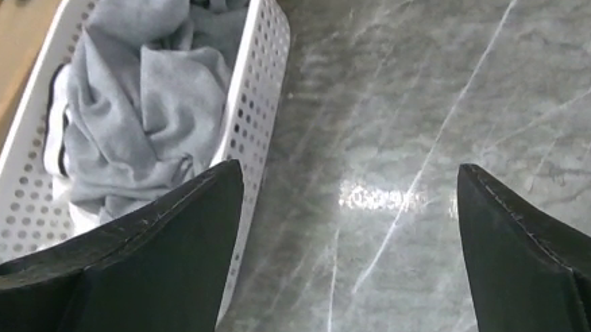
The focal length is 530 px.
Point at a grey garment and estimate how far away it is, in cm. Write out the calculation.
Pixel: (155, 54)
Edges: (78, 48), (228, 81)
Span in the image = sqrt((228 - 78)^2 + (81 - 48)^2) = 154 px
Physical span ≈ 11.3 cm
Depth = focal length * physical span / span in the image = 530 * 11.3 / 154 = 38.9 cm
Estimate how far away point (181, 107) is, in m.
0.363
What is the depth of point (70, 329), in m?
0.066
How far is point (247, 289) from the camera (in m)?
0.414
